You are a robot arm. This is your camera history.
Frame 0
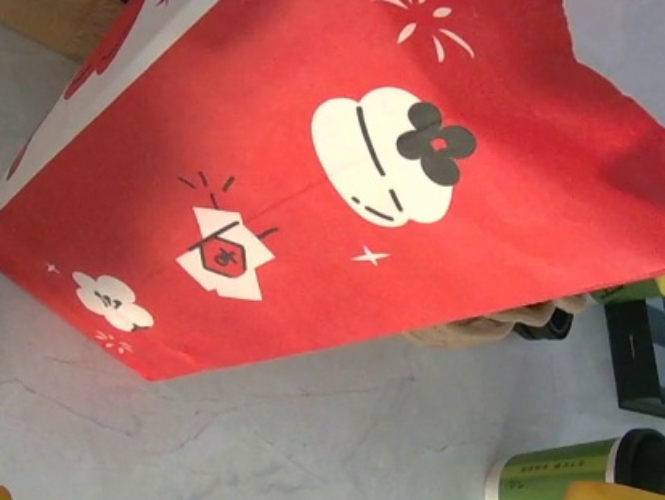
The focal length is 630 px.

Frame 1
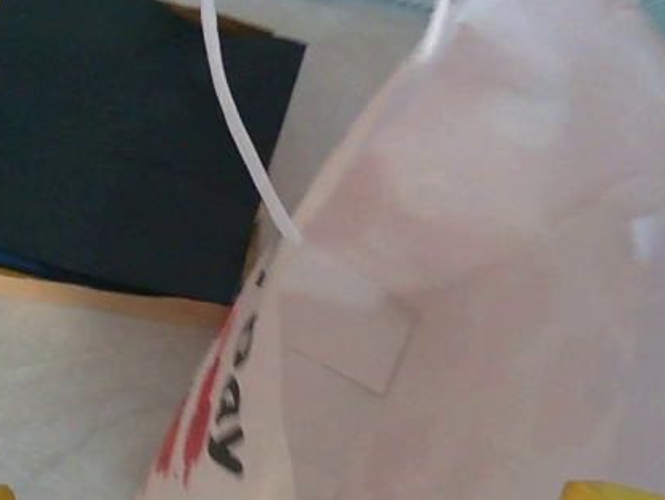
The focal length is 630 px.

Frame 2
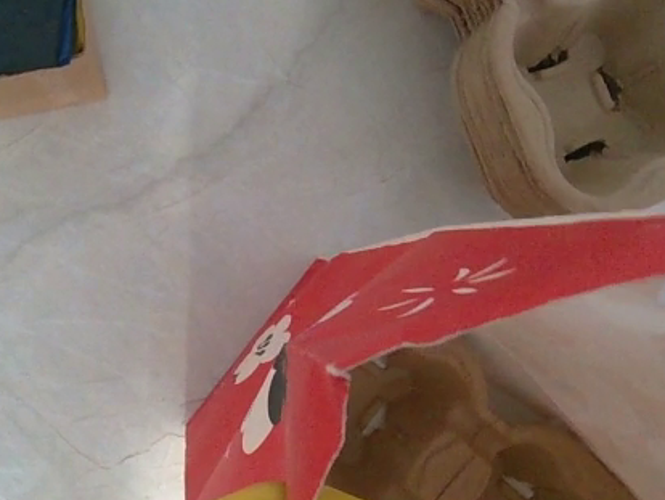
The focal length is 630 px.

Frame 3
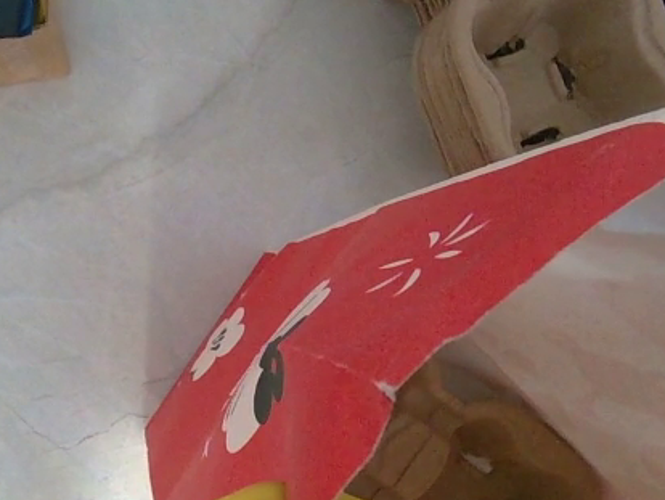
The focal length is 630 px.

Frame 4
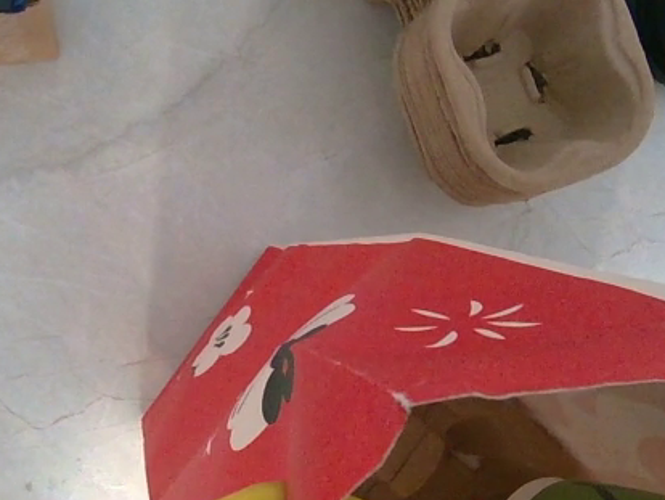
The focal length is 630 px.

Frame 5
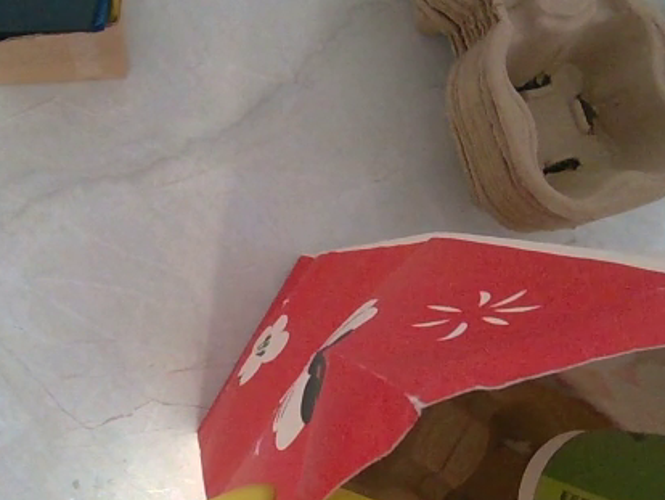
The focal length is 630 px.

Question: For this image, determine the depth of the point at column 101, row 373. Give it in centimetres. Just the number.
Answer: 31.0

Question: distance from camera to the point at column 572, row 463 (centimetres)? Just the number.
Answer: 25.1

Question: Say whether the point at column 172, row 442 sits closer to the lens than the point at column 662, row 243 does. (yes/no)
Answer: Yes

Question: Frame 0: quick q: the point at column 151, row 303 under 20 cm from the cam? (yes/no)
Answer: No

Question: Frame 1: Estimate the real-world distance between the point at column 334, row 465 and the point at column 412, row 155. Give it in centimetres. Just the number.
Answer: 20.6

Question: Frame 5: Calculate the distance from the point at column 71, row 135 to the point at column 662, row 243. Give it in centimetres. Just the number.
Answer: 35.7

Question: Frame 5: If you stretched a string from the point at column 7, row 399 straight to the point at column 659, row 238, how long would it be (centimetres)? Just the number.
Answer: 38.9

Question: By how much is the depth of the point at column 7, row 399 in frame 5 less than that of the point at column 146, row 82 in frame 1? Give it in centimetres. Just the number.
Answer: 12.1

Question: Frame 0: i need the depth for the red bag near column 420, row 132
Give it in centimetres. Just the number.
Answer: 14.1

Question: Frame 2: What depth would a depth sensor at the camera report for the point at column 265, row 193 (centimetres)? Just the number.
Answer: 32.5

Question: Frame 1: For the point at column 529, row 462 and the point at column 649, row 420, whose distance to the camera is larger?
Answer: point at column 529, row 462

